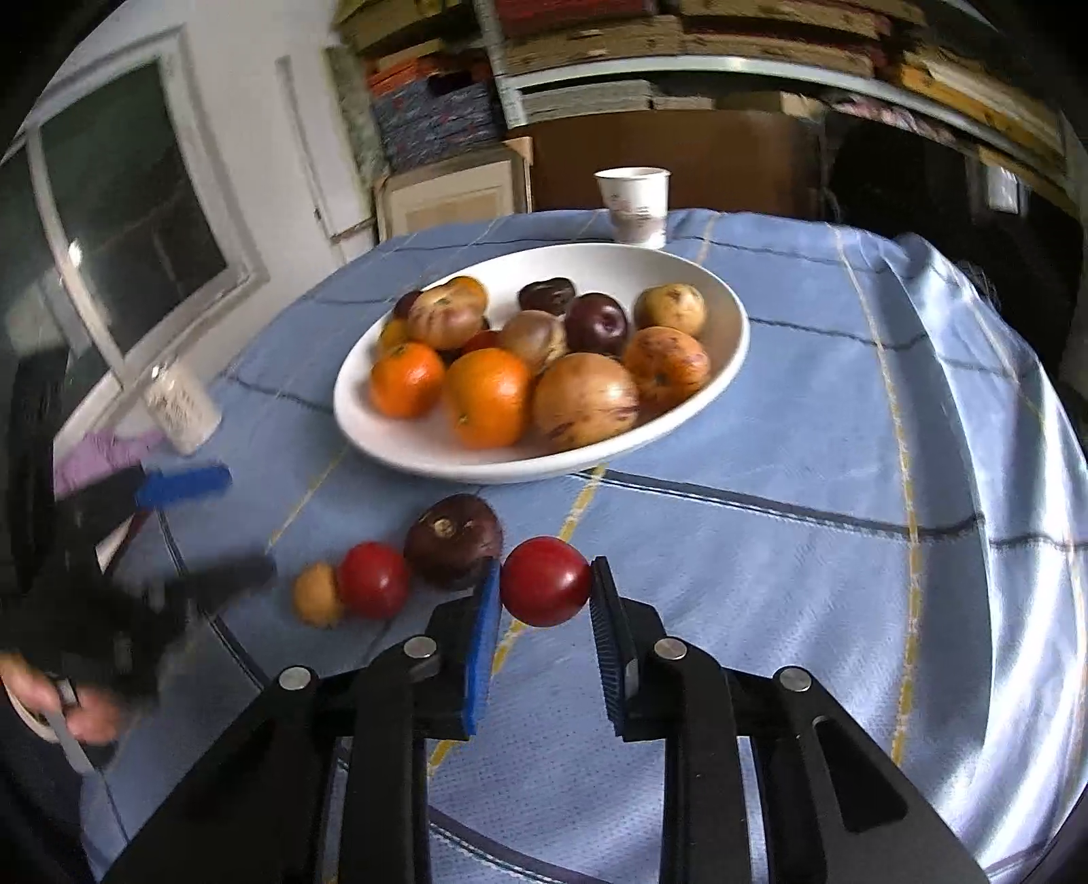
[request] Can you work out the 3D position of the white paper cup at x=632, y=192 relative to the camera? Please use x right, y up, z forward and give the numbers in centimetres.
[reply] (8.2, 26.0, 33.3)
